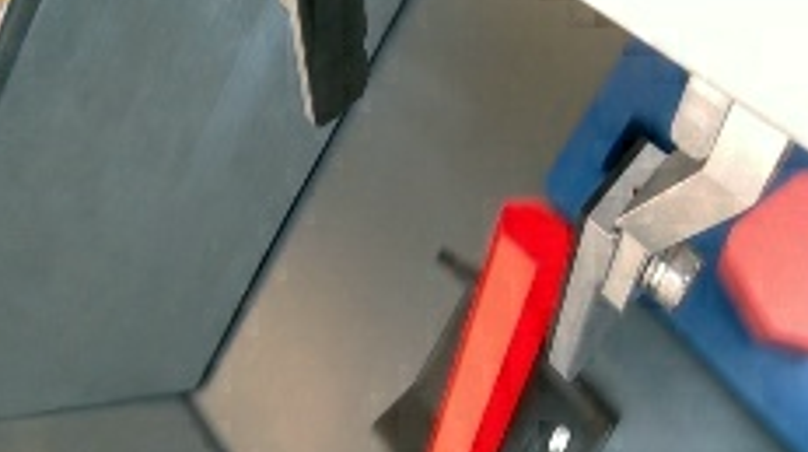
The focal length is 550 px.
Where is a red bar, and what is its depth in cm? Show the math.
Pixel: (519, 292)
Endpoints: (461, 343), (531, 367)
Span in pixels = sqrt((531 - 461)^2 + (367 - 343)^2) = 74 px
True span ≈ 3.8 cm
Distance from the camera = focal length * true span / span in pixels = 550 * 3.8 / 74 = 28.2 cm
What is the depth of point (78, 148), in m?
0.40
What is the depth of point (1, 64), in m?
0.39
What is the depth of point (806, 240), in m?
0.23
